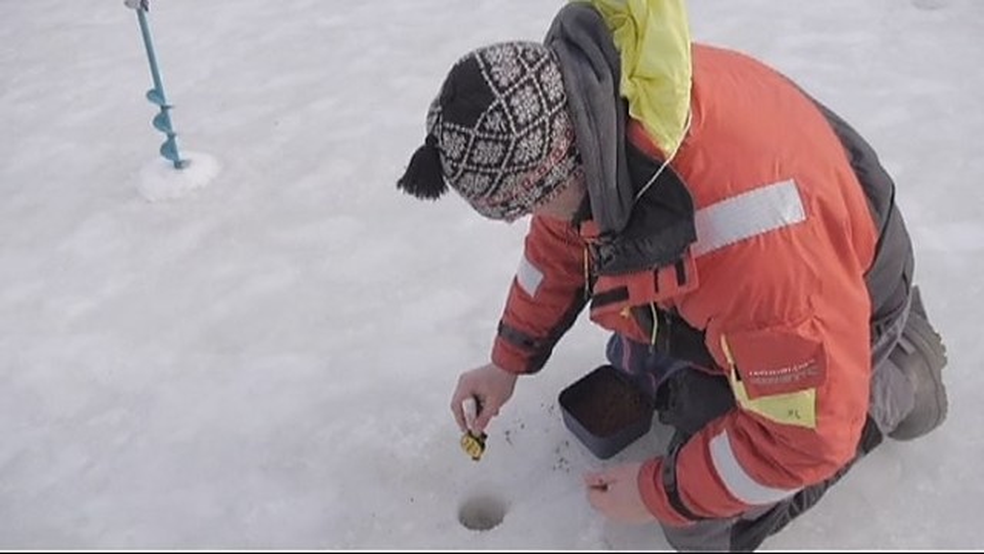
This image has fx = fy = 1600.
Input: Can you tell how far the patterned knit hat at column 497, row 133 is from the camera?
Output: 193.9cm.
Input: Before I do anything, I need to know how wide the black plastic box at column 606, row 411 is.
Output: 13.4cm.
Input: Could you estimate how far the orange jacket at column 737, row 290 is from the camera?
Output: 206.0cm.
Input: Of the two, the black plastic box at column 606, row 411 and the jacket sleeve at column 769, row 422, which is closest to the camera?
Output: The jacket sleeve.
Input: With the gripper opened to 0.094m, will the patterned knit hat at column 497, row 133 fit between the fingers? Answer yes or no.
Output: No.
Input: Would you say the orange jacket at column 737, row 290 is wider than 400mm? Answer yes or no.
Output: Yes.
